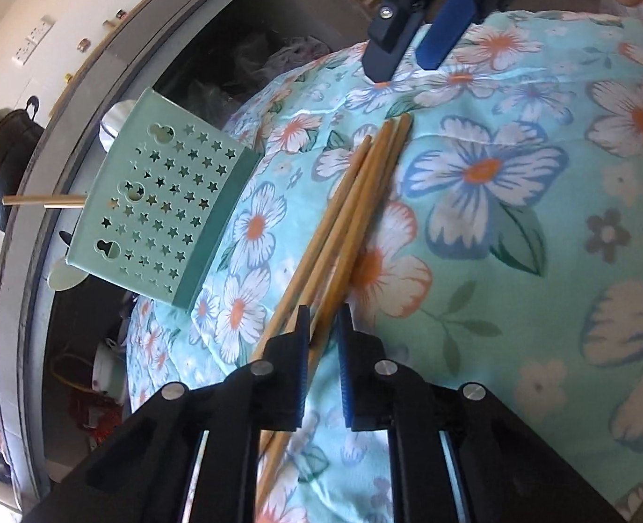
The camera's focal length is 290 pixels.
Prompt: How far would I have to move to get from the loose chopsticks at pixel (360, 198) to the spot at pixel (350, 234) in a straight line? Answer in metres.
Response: It's about 0.019 metres.

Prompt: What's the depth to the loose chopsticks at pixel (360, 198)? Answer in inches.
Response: Looks like 5.4 inches.

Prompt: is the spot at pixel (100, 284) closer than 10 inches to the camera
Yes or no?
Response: no

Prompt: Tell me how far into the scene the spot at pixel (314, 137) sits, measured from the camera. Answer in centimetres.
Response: Depth: 21.1 centimetres.

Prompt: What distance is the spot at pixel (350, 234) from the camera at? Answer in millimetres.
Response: Estimated at 133 millimetres.

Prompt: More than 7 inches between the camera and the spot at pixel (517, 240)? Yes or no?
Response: no

